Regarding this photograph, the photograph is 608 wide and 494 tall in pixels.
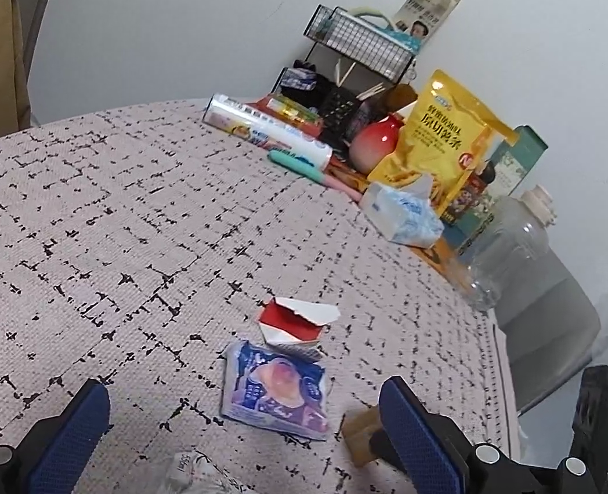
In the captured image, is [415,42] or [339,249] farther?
[415,42]

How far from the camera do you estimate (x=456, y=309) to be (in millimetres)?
499

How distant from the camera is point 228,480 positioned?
0.453ft

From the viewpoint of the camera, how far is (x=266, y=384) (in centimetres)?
19.4

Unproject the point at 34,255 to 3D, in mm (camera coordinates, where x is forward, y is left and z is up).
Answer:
(189, 178, -1)

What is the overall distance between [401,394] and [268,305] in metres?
0.184

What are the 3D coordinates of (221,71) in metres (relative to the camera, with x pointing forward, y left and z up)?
(0.992, 0.231, 0.553)

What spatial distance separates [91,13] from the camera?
3.238 ft

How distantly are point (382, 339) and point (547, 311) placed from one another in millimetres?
682

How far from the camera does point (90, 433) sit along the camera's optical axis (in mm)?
81

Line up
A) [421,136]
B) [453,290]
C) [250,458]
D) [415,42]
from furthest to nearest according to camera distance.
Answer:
1. [415,42]
2. [421,136]
3. [453,290]
4. [250,458]

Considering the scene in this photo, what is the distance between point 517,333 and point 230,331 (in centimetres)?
82.0

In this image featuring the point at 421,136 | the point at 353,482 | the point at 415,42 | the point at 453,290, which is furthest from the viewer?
the point at 415,42

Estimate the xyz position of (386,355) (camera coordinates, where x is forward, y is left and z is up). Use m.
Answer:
(0.320, -0.080, -0.100)

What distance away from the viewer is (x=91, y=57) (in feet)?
3.510

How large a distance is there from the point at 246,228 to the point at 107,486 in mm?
263

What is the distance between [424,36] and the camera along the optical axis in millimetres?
744

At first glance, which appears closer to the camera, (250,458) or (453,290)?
(250,458)

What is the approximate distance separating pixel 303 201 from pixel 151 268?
254 millimetres

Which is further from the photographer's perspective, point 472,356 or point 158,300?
point 472,356

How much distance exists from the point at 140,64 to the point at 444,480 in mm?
1337

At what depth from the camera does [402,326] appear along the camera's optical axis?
373mm

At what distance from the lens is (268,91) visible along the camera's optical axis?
0.984 metres
